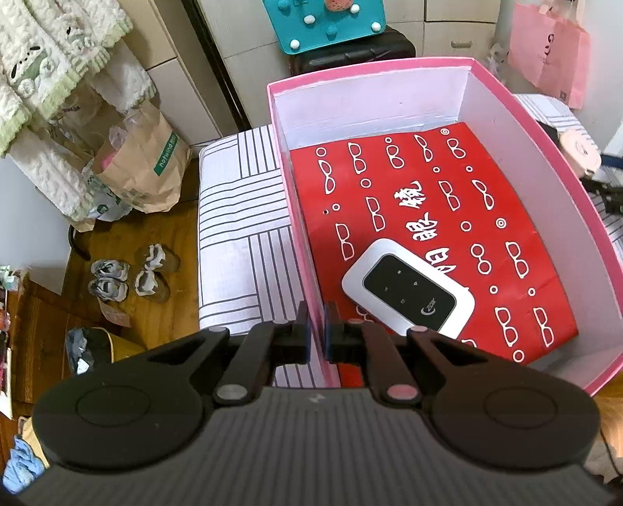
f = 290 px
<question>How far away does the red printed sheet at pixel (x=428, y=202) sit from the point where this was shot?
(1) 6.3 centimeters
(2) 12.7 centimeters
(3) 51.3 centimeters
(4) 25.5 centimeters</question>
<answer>4</answer>
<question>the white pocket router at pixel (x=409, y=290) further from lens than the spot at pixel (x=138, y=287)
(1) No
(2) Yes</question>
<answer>1</answer>
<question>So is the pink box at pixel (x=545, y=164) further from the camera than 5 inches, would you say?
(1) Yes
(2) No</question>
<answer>1</answer>
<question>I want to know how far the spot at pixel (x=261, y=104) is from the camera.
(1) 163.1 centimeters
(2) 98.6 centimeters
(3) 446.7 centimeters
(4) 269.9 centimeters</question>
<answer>2</answer>
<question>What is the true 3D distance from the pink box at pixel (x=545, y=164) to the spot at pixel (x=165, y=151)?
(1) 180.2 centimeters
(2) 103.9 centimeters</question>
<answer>2</answer>
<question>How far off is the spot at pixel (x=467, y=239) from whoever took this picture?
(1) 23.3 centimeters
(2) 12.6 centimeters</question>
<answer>1</answer>
